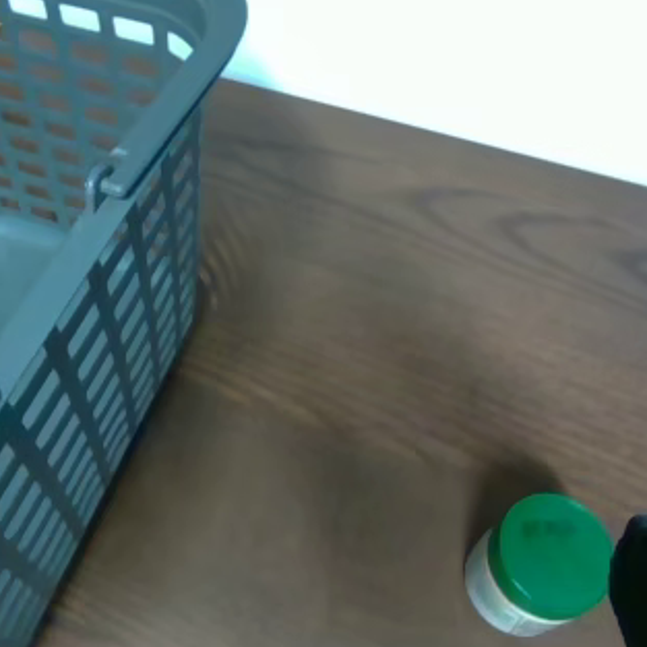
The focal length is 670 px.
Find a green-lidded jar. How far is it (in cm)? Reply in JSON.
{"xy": [538, 563], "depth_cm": 37.2}
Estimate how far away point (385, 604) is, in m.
0.436
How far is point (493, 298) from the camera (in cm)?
57.2
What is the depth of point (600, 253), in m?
0.601
